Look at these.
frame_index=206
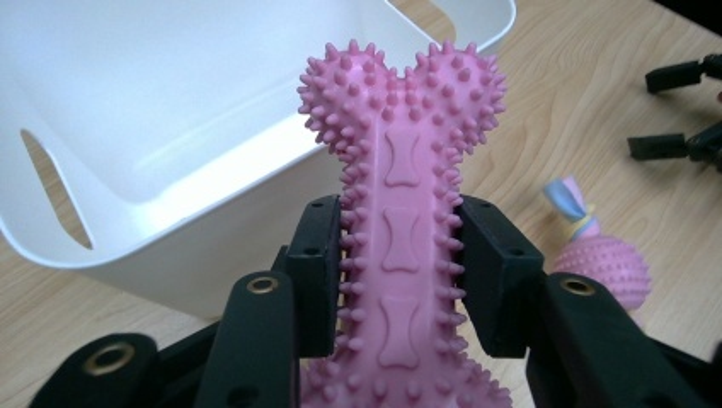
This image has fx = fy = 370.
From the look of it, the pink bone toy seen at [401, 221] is 3 inches from the camera.
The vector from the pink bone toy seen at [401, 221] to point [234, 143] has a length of 11 inches.
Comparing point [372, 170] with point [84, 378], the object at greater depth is point [372, 170].
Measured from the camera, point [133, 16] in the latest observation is 9 inches away.
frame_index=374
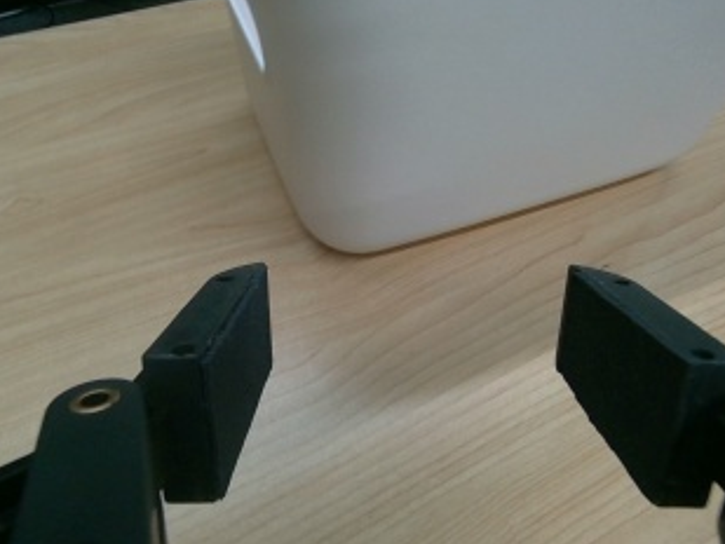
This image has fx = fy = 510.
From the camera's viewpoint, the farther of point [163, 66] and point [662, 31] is point [163, 66].
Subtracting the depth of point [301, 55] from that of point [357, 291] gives 3 inches.
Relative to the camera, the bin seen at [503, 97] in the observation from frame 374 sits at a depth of 8 inches.
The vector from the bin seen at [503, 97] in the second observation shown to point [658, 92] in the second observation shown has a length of 4 inches.
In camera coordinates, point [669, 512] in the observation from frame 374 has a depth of 8 inches.
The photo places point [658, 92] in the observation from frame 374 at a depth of 9 inches.
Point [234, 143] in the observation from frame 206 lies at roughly 13 inches from the camera.
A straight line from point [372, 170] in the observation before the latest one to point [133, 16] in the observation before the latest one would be 9 inches long.
